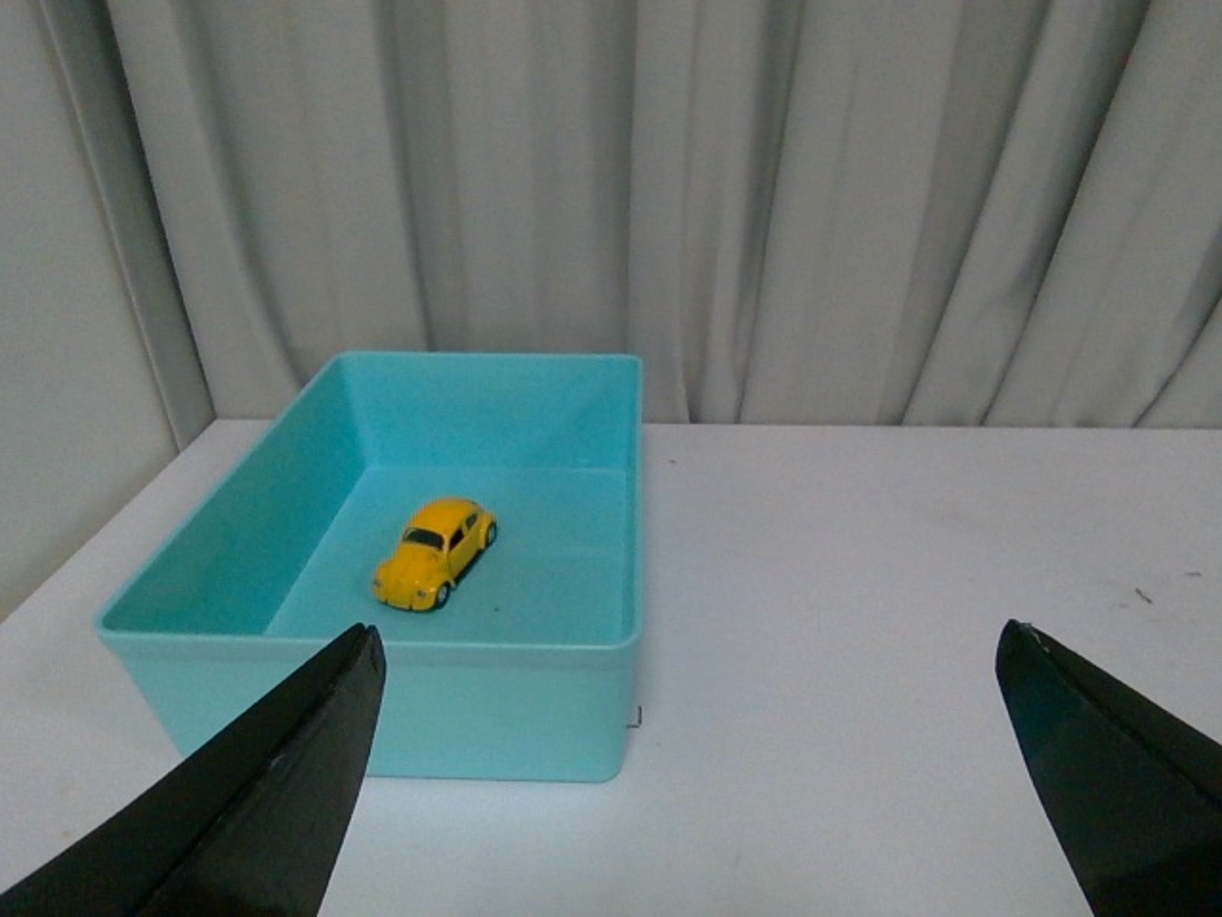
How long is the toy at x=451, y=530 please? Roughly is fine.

8 cm or so.

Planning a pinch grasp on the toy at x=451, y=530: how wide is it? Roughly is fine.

5 cm wide.

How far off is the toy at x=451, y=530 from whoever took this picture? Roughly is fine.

48 cm, roughly.

